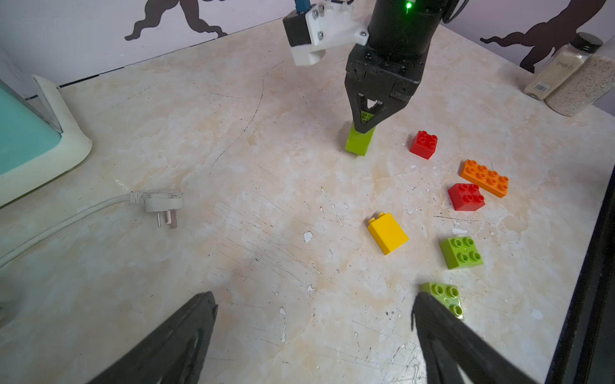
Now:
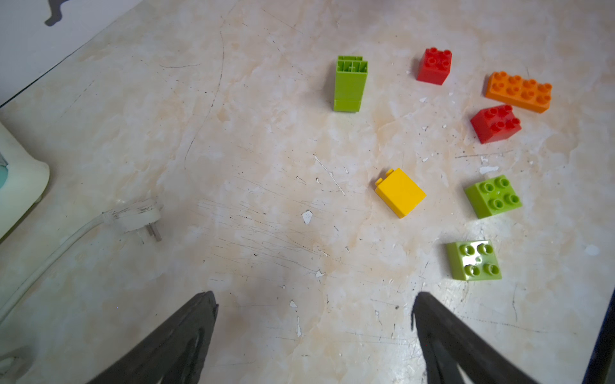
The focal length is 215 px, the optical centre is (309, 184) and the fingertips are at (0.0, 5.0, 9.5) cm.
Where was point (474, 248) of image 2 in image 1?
[443, 289]
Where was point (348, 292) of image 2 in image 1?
[333, 310]
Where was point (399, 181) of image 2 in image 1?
[388, 222]
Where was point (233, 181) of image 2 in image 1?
[249, 193]
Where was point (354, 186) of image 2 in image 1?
[350, 220]
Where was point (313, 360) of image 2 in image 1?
[292, 368]
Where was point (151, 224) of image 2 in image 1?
[173, 210]
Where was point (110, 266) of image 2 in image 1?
[119, 241]
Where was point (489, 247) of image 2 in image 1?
[455, 291]
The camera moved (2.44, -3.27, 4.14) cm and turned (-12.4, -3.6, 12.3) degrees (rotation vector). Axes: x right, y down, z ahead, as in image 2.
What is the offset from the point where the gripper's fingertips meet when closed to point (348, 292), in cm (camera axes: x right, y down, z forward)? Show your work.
Same point in image 1: (333, 310)
Lens distortion: small
Corrected for the turn = (333, 310) rotated by (12.4, 3.6, -12.3) degrees = (364, 247)
Parallax in y = 247 - 292 = -45 px
Pixels from centre = 247 - 184 = 63 px
Depth = (focal length * move down - pixels from centre * move ahead) / parallax = (215 * (-3.27) - 63 * 4.14) / (-45) = (-703.05 - 260.82) / (-45) = -963.87 / (-45) = 21.4 cm
Right of the camera ~ 3.9 cm
Down from the camera ~ 10.2 cm
Offset = (right, down, depth) - fingertips = (3.9, 10.2, 21.4) - (0.0, 5.0, 9.5) = (3.9, 5.2, 11.9) cm
If I closed now, would that point be between the fingertips? no
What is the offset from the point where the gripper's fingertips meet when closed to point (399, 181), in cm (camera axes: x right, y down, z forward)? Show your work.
Same point in image 1: (388, 222)
Lens distortion: small, but non-square pixels can throw off triangulation
Depth ~ 22.2 cm
Right of the camera = (x - centre x) * depth / focal length = (399 - 309) * 22.2 / 215 = 9.3 cm
Down from the camera = (y - centre y) * depth / focal length = (181 - 184) * 22.2 / 215 = -0.3 cm
Offset = (right, down, depth) - fingertips = (9.3, -0.3, 22.2) - (0.0, 5.0, 9.5) = (9.3, -5.3, 12.7) cm
If I closed now, would that point be between the fingertips? no
